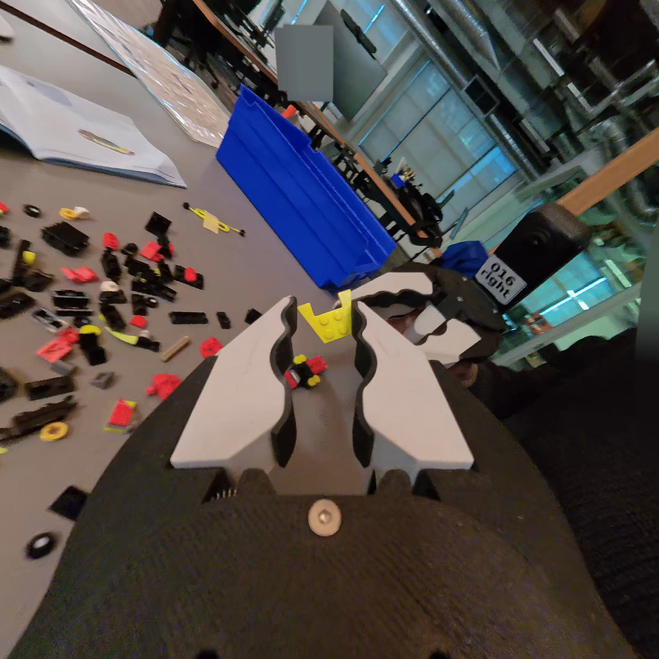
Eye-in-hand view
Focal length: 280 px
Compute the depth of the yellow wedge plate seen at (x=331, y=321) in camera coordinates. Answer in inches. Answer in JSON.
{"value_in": 5.9}
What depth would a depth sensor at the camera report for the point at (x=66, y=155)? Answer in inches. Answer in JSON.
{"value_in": 8.5}
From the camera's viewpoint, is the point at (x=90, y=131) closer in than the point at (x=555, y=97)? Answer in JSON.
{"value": true}
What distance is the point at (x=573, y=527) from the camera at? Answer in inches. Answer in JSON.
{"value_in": 6.7}
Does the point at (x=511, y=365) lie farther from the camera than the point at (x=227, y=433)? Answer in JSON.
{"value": true}
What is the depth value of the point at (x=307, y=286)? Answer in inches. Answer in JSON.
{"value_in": 15.5}
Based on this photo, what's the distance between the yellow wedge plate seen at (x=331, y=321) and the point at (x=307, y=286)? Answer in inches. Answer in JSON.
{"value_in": 9.9}
